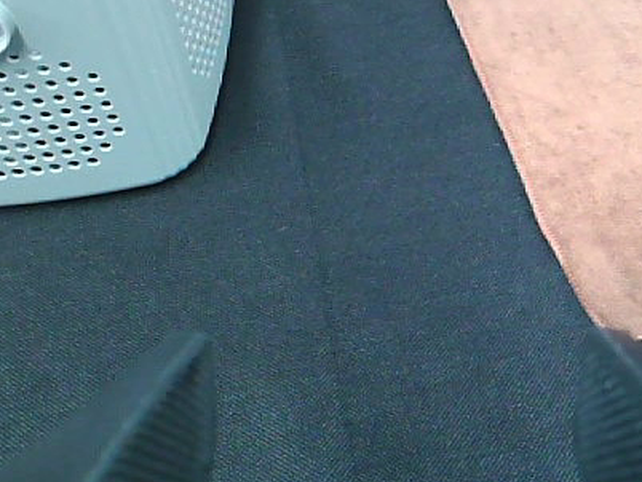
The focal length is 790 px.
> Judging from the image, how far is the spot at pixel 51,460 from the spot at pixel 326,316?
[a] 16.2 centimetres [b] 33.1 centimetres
b
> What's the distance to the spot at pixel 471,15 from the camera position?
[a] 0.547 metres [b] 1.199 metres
a
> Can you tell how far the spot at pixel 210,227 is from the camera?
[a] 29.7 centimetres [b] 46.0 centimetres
b
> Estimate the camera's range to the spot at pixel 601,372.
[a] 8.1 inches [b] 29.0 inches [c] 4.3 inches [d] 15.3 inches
c
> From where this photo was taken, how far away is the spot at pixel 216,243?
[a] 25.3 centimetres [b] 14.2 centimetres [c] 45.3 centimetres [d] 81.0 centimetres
c
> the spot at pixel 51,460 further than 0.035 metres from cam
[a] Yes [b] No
a
